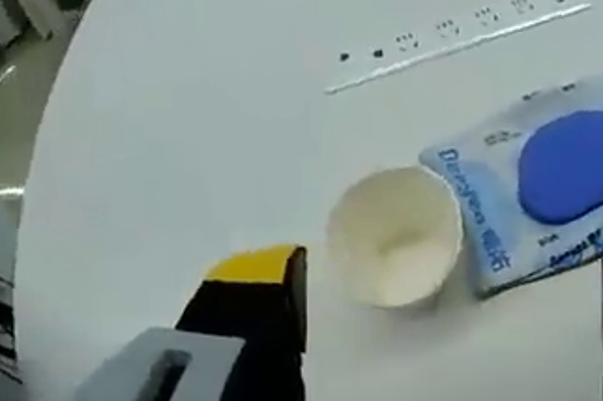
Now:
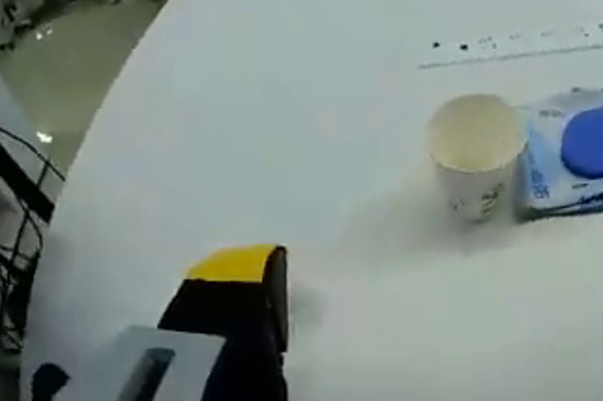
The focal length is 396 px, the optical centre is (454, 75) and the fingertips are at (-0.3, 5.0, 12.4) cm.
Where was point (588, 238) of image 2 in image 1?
[566, 301]
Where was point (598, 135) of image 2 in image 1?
[565, 160]
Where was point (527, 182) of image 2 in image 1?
[479, 253]
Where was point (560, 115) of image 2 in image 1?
[513, 137]
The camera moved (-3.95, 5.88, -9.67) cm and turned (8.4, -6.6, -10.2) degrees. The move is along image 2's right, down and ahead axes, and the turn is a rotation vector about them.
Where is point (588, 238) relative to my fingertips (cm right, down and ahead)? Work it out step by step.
Same point in image 1: (566, 301)
Lens distortion: too large to triangulate
Depth: about 27.9 cm
Right of the camera: about 10.5 cm
Down from the camera: about 12.8 cm
Offset = (right, down, depth) - fingertips = (10.5, 12.8, 27.9) - (-0.3, 5.0, 12.4) = (10.8, 7.8, 15.5) cm
Between the fingers? no
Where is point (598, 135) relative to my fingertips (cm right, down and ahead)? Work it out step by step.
Same point in image 1: (565, 160)
Lens distortion: small
With the camera's turn undone = (565, 160) rotated by (-8.4, 6.6, 10.2) degrees = (599, 252)
Shift in y = 252 - 135 = 117 px
Pixels from centre = 252 - 75 = 177 px
Depth = (focal length * move down - pixels from centre * move ahead) / shift = (396 * 5.88 - 177 * (-9.67)) / 117 = (2328.48 - (-1711.59)) / 117 = 4040.07 / 117 = 34.5 cm
Right of the camera: about 13.2 cm
Down from the camera: about 5.6 cm
Offset = (right, down, depth) - fingertips = (13.2, 5.6, 34.5) - (-0.3, 5.0, 12.4) = (13.5, 0.6, 22.1) cm
Between the fingers? no
